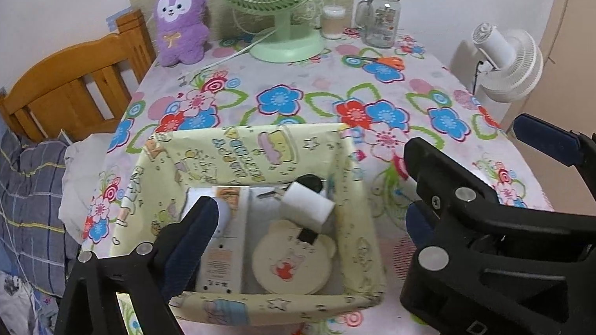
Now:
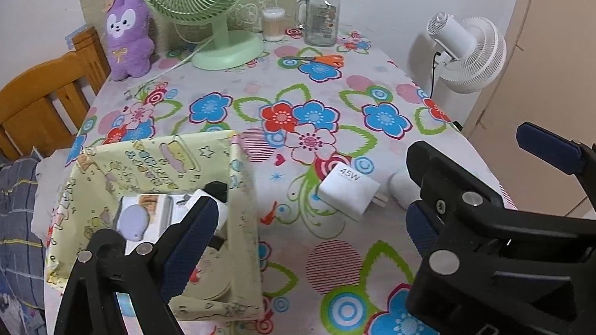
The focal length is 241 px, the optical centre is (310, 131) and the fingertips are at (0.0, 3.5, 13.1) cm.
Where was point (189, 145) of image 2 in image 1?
[294, 136]
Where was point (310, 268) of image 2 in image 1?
[397, 259]
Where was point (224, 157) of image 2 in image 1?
[326, 150]
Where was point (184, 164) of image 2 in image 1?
[282, 155]
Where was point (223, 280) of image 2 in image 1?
[318, 275]
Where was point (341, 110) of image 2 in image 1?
[410, 111]
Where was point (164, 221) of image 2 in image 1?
[247, 215]
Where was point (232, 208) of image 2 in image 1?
[360, 201]
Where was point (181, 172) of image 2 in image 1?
[274, 163]
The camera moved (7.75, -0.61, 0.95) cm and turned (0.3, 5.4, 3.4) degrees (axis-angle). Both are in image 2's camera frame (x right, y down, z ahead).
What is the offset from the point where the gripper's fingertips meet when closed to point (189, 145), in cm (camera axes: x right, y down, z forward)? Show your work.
Match in image 1: (294, 136)
Lens distortion: too large to triangulate
Estimated depth ≈ 20.2 cm
Right of the camera ≈ -11.1 cm
Down from the camera ≈ 1.3 cm
Offset = (right, down, depth) - fingertips = (-11.1, 1.3, 20.2) - (0.0, 3.5, 13.1) = (-11.1, -2.2, 7.1) cm
Between the fingers? no
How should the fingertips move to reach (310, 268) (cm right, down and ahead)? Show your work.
Match in image 1: (397, 259)
Lens distortion: too large to triangulate
Estimated depth ≈ 21.1 cm
Right of the camera ≈ 0.0 cm
Down from the camera ≈ 13.6 cm
Offset = (right, down, depth) - fingertips = (0.0, 13.6, 21.1) - (0.0, 3.5, 13.1) = (0.0, 10.1, 8.0) cm
Between the fingers? no
